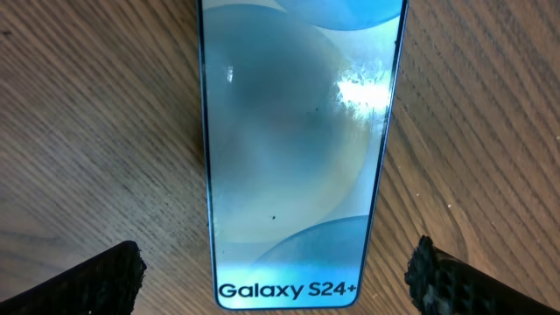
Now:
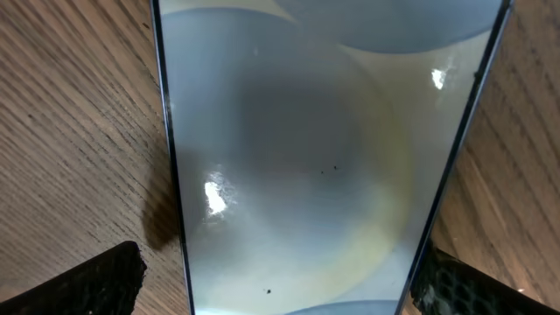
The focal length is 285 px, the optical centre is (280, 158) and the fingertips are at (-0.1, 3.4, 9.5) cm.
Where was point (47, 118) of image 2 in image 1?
[103, 89]
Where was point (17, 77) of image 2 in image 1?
[83, 58]
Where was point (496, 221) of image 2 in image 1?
[424, 150]
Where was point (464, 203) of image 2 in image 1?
[400, 137]
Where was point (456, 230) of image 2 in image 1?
[399, 159]
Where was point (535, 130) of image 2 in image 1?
[436, 82]
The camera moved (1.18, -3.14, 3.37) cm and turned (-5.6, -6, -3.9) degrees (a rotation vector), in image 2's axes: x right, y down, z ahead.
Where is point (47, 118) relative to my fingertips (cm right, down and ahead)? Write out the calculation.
In image 1: (103, 89)
Lens distortion: small
Without the rotation = (103, 89) rotated by (5.6, 6, 3.9) degrees = (143, 53)
Shift in x = 143 − 47 = 96 px
Pixels from centre = 143 − 280 = -137 px
Depth = (focal length × move right − pixels from centre × move ahead) ÷ shift = (285 × 1.18 − (-137) × 3.37) ÷ 96 = (336.3 − (-461.69)) ÷ 96 = 797.99 ÷ 96 = 8.3 cm
Right of the camera = (x − centre x) × depth ÷ focal length = (47 − 280) × 8.3 ÷ 285 = -6.8 cm
Down from the camera = (y − centre y) × depth ÷ focal length = (118 − 158) × 8.3 ÷ 285 = -1.2 cm
Offset = (right, down, depth) − fingertips = (-6.8, -1.2, 8.3) − (-0.1, 3.4, 9.5) = (-6.7, -4.6, -1.2) cm
Between the fingers? no
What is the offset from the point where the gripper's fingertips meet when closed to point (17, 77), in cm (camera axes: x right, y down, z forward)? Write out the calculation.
In image 1: (83, 58)
Lens distortion: small
Without the rotation = (83, 58) rotated by (5.6, 6, 3.9) degrees = (125, 21)
Shift in x = 125 − 17 = 108 px
Pixels from centre = 125 − 280 = -155 px
Depth = (focal length × move right − pixels from centre × move ahead) ÷ shift = (285 × 1.18 − (-155) × 3.37) ÷ 108 = (336.3 − (-522.35)) ÷ 108 = 858.65 ÷ 108 = 8.0 cm
Right of the camera = (x − centre x) × depth ÷ focal length = (17 − 280) × 8.0 ÷ 285 = -7.4 cm
Down from the camera = (y − centre y) × depth ÷ focal length = (77 − 158) × 8.0 ÷ 285 = -2.3 cm
Offset = (right, down, depth) − fingertips = (-7.4, -2.3, 8.0) − (-0.1, 3.4, 9.5) = (-7.3, -5.7, -1.5) cm
Between the fingers? no
